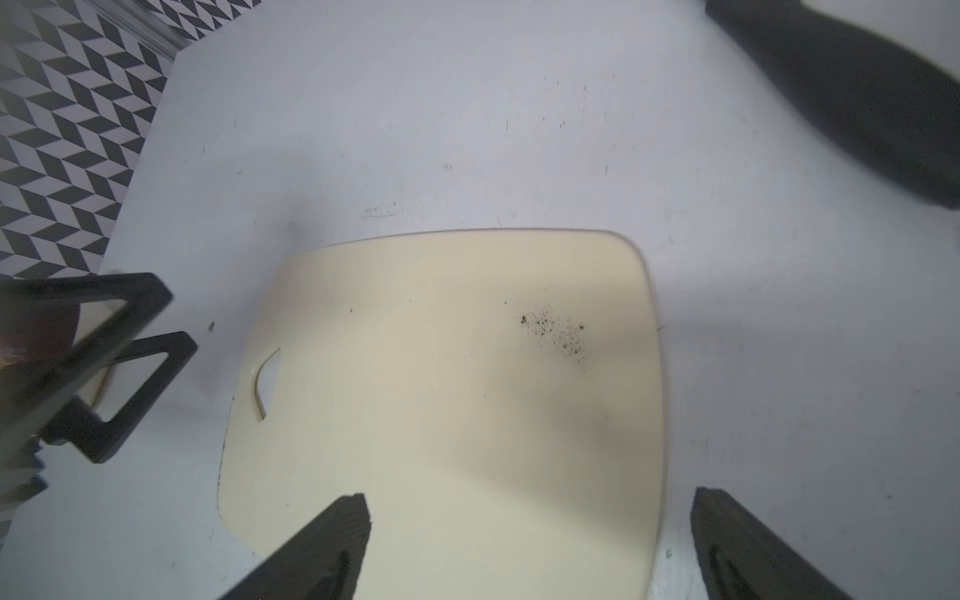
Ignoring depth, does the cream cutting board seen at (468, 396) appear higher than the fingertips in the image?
Yes.

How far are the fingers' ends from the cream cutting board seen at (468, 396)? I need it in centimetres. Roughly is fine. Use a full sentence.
The cream cutting board seen at (468, 396) lies roughly 7 centimetres from the fingertips.

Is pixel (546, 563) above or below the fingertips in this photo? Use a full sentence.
Pixel (546, 563) appears below the fingertips in the photo.

